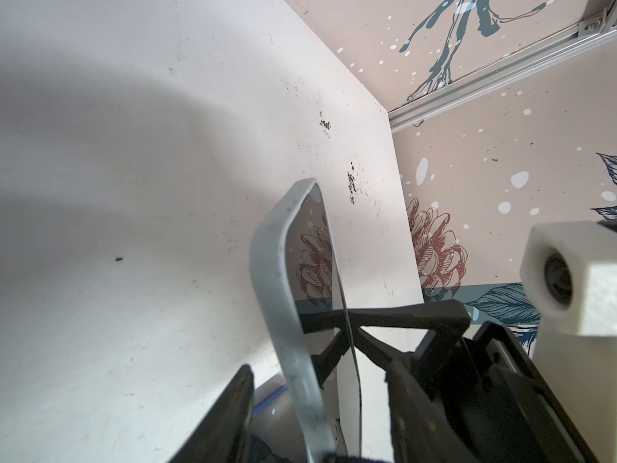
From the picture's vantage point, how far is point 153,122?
16.8 centimetres

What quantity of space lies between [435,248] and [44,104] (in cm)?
68.5

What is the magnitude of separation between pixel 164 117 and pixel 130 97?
0.020m

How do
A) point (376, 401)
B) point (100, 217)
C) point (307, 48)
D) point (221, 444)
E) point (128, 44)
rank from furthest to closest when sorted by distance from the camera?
1. point (307, 48)
2. point (376, 401)
3. point (128, 44)
4. point (100, 217)
5. point (221, 444)

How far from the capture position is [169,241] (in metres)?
0.163

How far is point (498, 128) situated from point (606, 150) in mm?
181

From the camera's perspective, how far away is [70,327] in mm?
122

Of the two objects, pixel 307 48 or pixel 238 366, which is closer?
pixel 238 366

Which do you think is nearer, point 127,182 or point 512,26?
point 127,182

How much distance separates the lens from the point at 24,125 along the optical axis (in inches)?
4.80

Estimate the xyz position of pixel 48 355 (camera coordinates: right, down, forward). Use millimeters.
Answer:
(-110, 49, 115)

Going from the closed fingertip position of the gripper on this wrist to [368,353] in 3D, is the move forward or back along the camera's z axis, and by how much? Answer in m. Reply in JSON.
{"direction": "forward", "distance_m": 0.073}

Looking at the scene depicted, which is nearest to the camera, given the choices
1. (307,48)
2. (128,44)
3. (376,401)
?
(128,44)

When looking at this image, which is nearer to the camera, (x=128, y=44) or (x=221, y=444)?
(x=221, y=444)

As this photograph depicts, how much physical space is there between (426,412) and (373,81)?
0.602 m

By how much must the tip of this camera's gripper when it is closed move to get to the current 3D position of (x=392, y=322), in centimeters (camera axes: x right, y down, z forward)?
(4.7, 0.3, 6.1)

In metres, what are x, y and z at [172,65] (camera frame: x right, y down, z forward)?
(-0.096, -0.109, 0.185)

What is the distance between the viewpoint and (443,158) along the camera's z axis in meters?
0.626

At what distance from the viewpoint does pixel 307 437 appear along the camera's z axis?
0.295 ft

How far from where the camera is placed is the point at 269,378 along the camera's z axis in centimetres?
20.6

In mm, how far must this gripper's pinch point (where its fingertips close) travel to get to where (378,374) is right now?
302

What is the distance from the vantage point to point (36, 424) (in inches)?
4.32

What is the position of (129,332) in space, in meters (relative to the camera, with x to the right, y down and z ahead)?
(-0.092, 0.049, 0.139)

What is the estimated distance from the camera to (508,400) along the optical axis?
11.3 centimetres

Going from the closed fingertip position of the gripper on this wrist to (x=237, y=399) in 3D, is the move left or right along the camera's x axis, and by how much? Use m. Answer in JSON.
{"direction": "left", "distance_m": 0.025}

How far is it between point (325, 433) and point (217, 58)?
0.253 m

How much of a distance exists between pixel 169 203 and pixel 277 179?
0.360 ft
